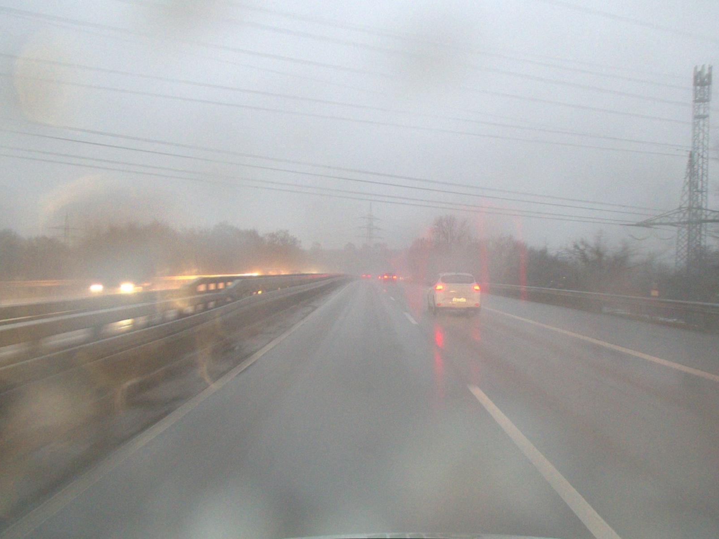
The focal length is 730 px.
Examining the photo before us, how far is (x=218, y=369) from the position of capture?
11539mm

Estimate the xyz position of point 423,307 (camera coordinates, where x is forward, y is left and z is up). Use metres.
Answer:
(25.22, -2.25, -1.25)

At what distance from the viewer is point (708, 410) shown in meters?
8.19

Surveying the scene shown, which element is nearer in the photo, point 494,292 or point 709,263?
point 494,292

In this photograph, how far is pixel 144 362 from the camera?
10.5 m

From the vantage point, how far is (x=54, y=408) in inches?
283

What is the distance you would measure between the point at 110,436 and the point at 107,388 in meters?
1.73

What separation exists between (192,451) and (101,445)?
0.80 metres

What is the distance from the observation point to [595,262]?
37.6 metres

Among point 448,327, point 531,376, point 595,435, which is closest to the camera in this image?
point 595,435

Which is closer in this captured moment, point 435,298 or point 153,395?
point 153,395

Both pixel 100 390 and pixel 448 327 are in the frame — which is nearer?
pixel 100 390

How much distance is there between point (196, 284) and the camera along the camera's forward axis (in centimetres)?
1891

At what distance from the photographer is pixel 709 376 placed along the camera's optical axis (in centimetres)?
1094

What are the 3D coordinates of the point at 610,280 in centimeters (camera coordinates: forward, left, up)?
(3765, -1318, -53)

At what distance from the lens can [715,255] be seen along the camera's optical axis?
2699 cm

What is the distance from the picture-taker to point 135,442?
21.1ft

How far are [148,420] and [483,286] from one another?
1878 centimetres

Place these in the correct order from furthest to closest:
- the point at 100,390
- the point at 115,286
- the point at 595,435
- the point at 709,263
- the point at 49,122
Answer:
the point at 115,286
the point at 709,263
the point at 100,390
the point at 595,435
the point at 49,122

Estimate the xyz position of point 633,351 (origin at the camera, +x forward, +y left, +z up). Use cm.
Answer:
(1422, -544, -155)

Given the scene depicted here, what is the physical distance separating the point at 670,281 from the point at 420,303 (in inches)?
325

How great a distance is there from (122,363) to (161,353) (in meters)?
1.29

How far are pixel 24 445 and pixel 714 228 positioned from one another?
90.1ft
